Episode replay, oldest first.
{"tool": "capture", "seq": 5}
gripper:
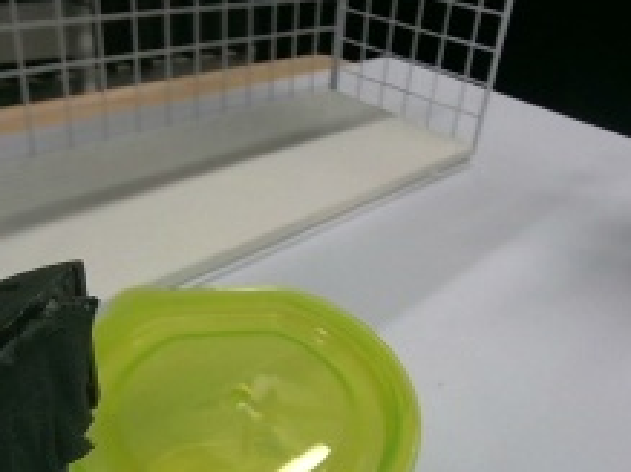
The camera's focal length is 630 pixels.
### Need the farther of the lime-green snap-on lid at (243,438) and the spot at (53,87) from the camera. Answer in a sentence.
Of the lime-green snap-on lid at (243,438) and the spot at (53,87), the camera is farther from the spot at (53,87).

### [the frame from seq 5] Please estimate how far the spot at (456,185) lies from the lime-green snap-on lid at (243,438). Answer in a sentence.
The distance of the spot at (456,185) from the lime-green snap-on lid at (243,438) is about 0.340 m.

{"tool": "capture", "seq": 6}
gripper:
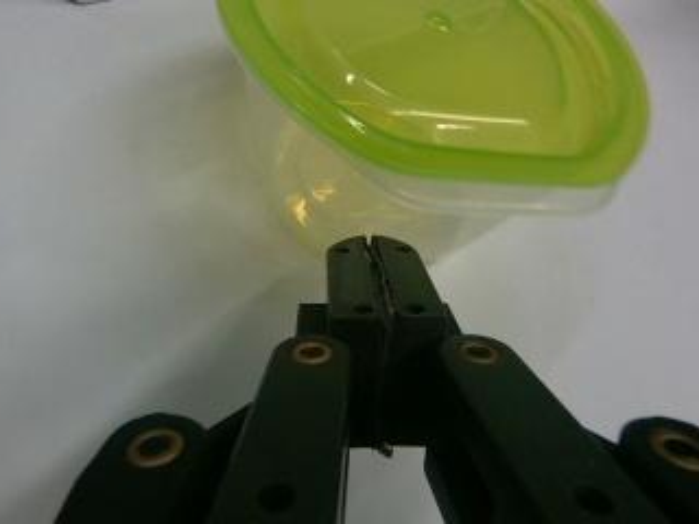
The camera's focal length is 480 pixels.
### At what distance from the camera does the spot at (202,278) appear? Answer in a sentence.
The camera is separated from the spot at (202,278) by 0.130 m.

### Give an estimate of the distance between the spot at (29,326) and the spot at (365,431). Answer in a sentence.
The spot at (365,431) lies at a distance from the spot at (29,326) of about 0.088 m.

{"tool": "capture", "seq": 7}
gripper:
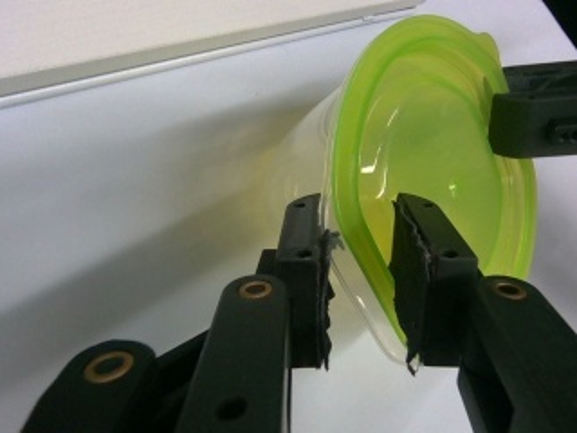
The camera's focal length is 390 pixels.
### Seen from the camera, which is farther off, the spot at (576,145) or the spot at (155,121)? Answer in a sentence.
Of the two, the spot at (576,145) and the spot at (155,121), the farther is the spot at (155,121).

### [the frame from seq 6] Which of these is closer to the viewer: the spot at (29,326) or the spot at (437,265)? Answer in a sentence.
Of the spot at (29,326) and the spot at (437,265), the one in front from the camera's view is the spot at (29,326).

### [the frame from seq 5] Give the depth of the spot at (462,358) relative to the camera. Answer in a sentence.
The camera is separated from the spot at (462,358) by 0.297 m.

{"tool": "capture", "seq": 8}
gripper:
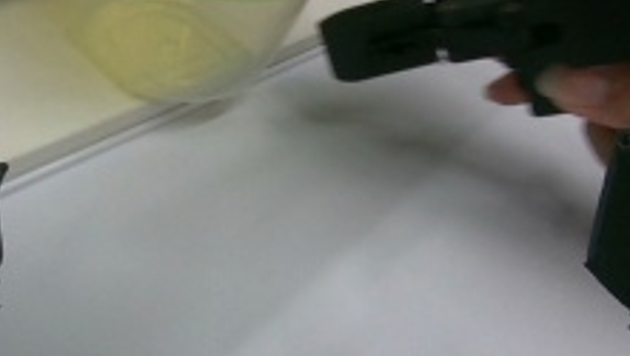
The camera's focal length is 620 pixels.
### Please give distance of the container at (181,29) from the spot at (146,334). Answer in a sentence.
The container at (181,29) and the spot at (146,334) are 0.095 m apart.

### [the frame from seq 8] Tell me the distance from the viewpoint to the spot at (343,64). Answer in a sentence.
The spot at (343,64) appears at a camera distance of 0.233 m.

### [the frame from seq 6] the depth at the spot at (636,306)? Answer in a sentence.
The spot at (636,306) sits 0.168 m from the camera.

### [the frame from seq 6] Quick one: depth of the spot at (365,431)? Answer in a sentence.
The depth of the spot at (365,431) is 0.080 m.

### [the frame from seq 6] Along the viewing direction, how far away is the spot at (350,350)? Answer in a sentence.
The depth of the spot at (350,350) is 0.078 m.

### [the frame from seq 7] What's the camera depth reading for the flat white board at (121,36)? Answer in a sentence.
The flat white board at (121,36) appears at a camera distance of 0.154 m.

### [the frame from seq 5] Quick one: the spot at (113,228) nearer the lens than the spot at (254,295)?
No.

